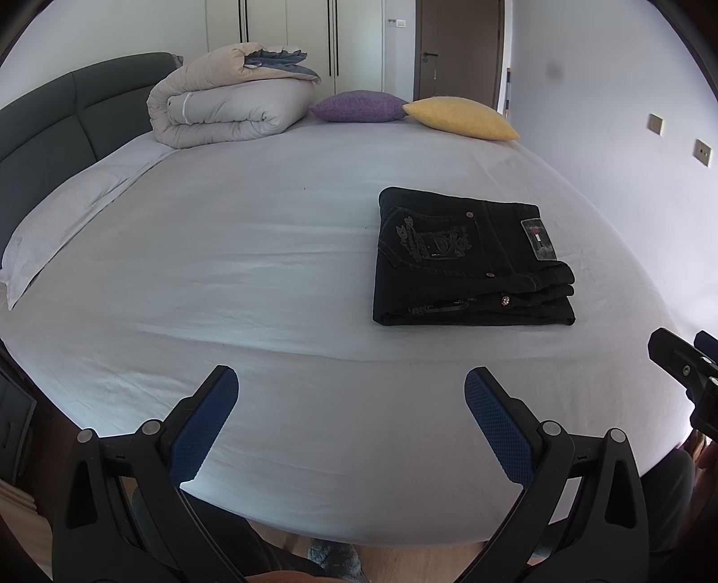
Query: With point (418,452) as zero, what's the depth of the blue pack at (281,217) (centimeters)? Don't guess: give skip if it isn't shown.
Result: skip
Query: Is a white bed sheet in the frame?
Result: yes
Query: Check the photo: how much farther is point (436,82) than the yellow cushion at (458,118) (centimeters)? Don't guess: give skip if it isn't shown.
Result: 131.0
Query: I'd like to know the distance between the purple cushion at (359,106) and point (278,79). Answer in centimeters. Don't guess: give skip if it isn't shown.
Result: 36.2
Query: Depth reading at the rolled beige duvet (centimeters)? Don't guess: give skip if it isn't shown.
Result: 76.6
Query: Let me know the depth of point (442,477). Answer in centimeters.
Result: 16.1
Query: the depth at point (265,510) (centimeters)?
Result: 14.3
